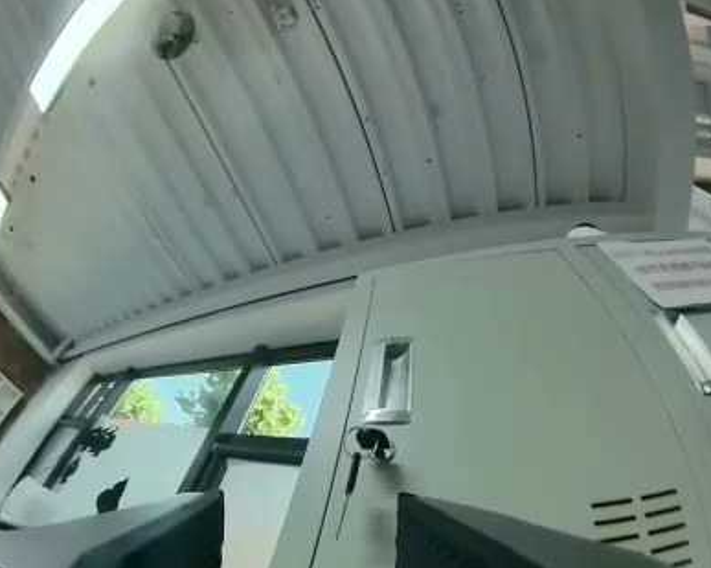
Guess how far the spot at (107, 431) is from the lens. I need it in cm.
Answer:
143.8
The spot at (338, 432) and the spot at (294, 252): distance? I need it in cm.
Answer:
151.7
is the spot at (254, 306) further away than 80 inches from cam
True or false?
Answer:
False.
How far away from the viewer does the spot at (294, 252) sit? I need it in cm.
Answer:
165.9
